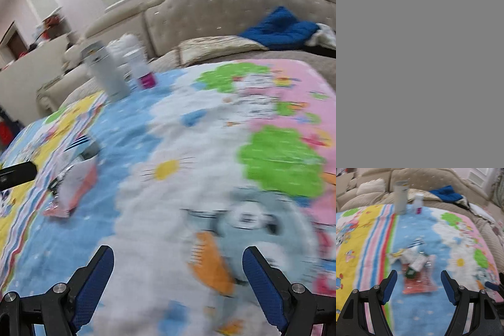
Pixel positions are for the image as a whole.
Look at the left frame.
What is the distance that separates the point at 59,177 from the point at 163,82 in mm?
313

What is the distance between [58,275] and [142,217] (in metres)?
0.118

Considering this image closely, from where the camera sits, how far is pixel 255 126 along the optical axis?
213 millimetres

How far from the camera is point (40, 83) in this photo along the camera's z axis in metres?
1.468

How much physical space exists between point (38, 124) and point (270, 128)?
34.73 inches

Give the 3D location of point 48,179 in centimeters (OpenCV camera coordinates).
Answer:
(-23.2, 1.3, 32.0)

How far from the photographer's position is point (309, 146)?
6.52 inches

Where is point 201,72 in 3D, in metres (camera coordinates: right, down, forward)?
(0.075, -0.223, 0.400)

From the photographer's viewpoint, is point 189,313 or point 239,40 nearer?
point 189,313

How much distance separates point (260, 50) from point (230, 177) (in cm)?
96.4

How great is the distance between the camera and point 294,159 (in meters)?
0.163

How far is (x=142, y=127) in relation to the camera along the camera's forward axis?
293 millimetres

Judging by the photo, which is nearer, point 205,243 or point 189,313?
point 189,313

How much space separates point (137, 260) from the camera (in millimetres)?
149

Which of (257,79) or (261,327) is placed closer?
(261,327)

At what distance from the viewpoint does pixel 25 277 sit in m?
0.172

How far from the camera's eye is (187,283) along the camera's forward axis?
0.122 m
